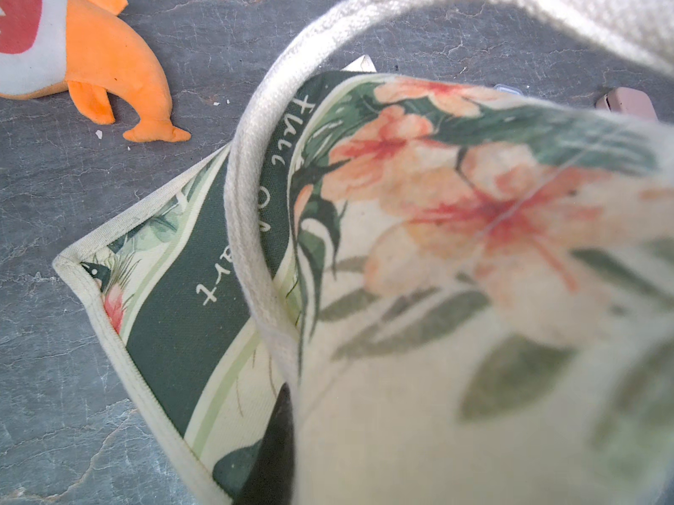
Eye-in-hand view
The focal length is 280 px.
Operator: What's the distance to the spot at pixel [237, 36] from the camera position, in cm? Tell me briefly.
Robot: Estimated at 35.0 centimeters.
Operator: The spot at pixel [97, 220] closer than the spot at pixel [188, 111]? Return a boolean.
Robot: True
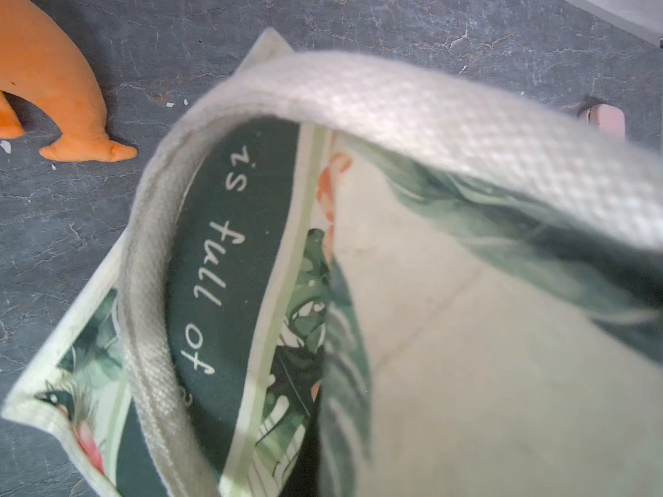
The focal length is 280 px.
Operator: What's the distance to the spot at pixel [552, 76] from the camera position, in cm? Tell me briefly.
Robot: Estimated at 41.2 centimeters.
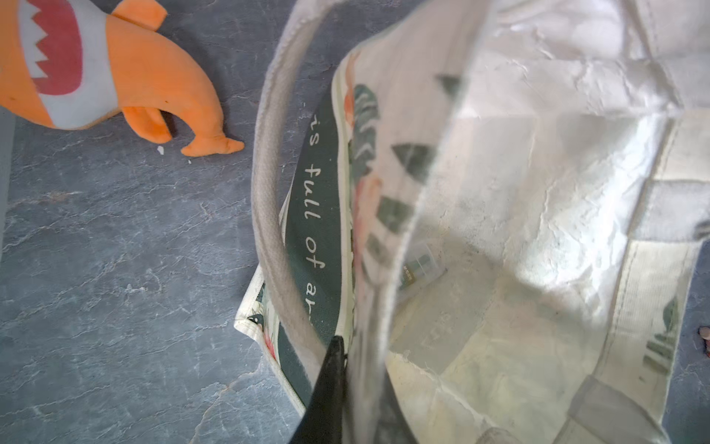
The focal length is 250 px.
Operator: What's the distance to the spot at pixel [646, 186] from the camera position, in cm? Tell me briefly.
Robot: Estimated at 17.3 centimeters.
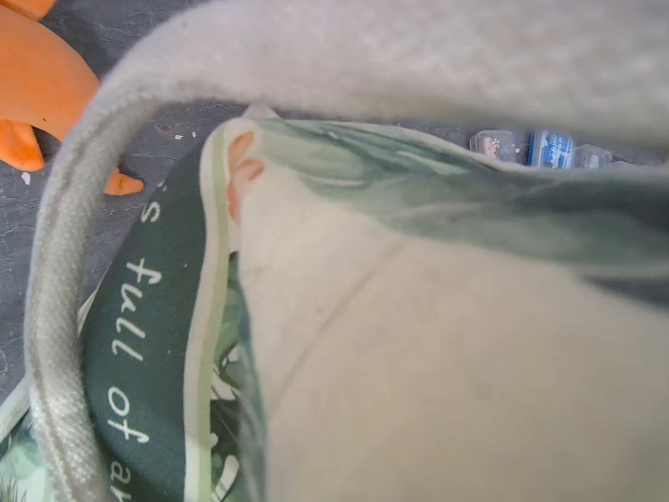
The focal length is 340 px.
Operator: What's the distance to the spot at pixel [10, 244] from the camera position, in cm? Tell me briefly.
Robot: Estimated at 25.2 centimeters.
